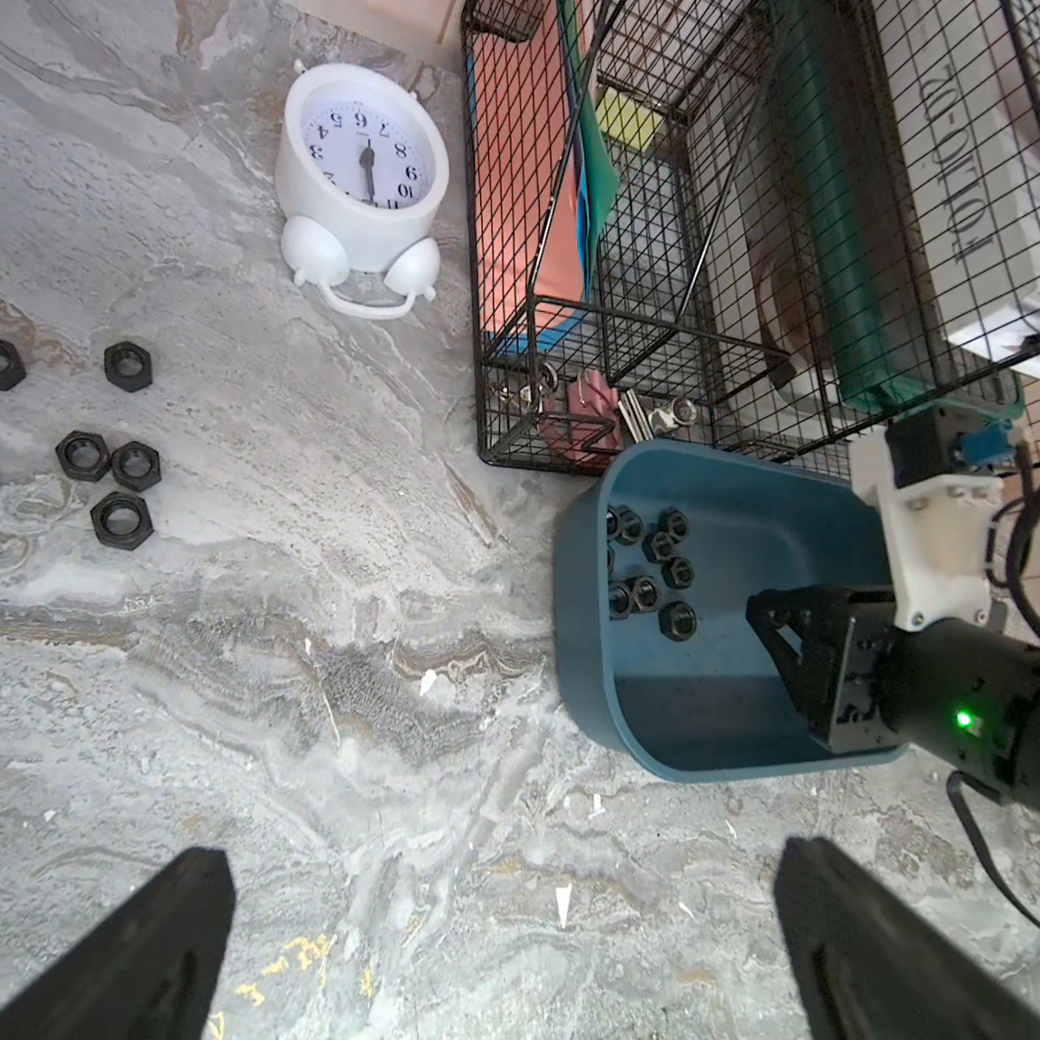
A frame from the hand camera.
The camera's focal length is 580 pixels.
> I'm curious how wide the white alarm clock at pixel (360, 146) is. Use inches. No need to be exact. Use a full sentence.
The width across the white alarm clock at pixel (360, 146) works out to 3 inches.
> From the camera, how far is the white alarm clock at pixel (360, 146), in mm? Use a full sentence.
In camera coordinates, the white alarm clock at pixel (360, 146) has a depth of 310 millimeters.
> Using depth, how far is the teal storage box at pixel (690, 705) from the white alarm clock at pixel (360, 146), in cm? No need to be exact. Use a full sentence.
The straight-line distance between the teal storage box at pixel (690, 705) and the white alarm clock at pixel (360, 146) is 35 centimeters.
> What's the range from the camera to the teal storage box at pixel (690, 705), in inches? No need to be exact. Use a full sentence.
The teal storage box at pixel (690, 705) lies at roughly 14 inches from the camera.
